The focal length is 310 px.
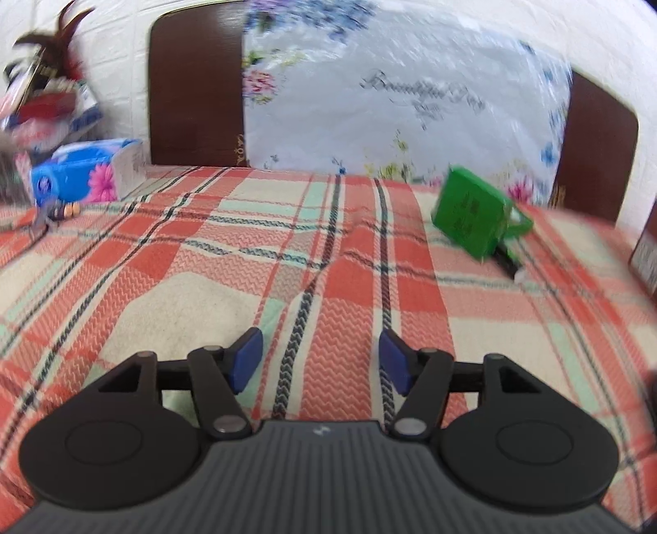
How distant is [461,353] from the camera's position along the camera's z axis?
15.5cm

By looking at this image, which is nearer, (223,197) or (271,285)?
(271,285)

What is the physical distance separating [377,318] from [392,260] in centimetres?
6.3

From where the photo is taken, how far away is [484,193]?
210mm

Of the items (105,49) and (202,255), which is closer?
(202,255)

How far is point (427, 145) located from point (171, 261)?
342 millimetres

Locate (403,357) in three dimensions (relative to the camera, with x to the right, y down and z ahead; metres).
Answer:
(0.030, 0.033, 0.102)

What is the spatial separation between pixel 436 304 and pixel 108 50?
596 millimetres

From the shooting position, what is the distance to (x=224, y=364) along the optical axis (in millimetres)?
93

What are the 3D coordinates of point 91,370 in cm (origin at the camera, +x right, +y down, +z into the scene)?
(-11.8, 5.5, 12.0)

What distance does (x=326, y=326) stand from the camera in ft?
0.55

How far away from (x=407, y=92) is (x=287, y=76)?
155 millimetres

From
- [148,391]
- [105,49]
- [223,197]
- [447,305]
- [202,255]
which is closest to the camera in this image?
[148,391]

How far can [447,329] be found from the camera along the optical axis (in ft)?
0.56

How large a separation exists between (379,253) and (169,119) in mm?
376

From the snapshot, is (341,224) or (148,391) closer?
(148,391)

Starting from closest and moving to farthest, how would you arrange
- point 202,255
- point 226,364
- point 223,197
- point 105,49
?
point 226,364 < point 202,255 < point 223,197 < point 105,49

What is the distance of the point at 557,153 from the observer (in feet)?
1.13

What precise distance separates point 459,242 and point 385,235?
0.07 meters

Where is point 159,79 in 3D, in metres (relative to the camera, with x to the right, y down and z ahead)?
(-0.239, -0.278, 0.352)

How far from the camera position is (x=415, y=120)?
0.36 meters

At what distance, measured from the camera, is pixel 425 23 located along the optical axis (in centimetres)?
28.3

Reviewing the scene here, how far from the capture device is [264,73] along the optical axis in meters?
0.34
